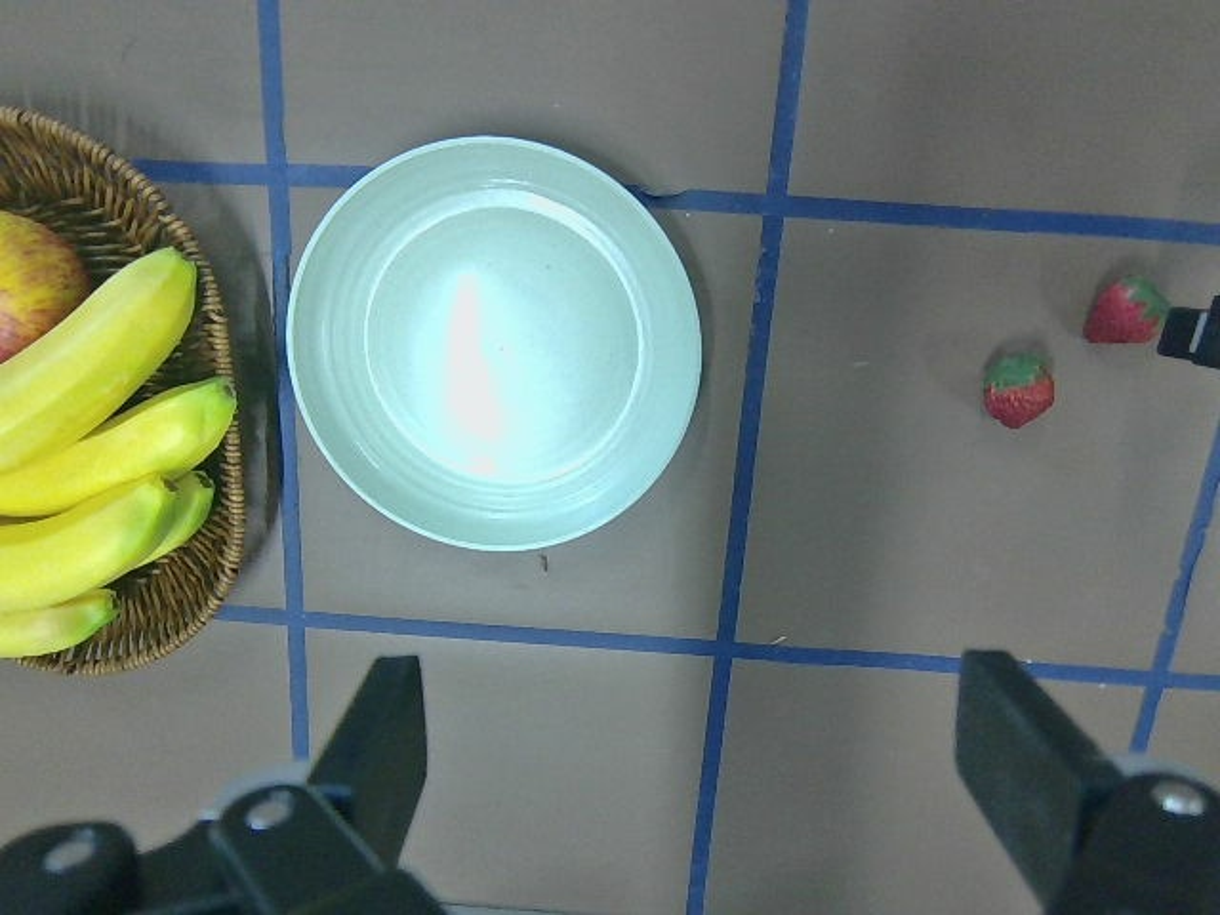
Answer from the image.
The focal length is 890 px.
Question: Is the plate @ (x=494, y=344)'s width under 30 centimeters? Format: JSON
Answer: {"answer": true}

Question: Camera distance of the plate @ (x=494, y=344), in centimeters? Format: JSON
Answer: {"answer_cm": 44.1}

